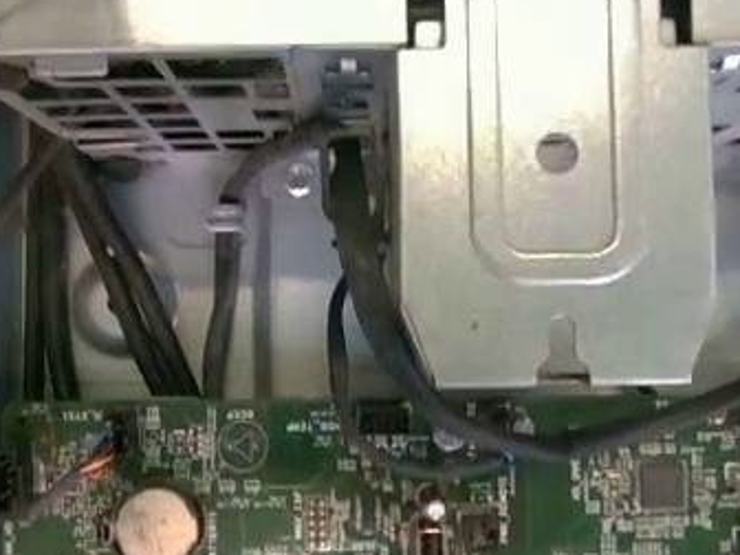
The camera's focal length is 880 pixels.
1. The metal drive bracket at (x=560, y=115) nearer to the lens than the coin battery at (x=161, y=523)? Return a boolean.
true
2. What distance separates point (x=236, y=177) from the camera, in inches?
8.7 in
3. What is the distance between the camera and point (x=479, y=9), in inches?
5.4 in
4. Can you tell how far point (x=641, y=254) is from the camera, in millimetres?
135 mm
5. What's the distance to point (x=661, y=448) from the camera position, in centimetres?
21.6 cm
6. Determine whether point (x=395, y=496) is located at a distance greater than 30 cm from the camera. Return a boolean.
false
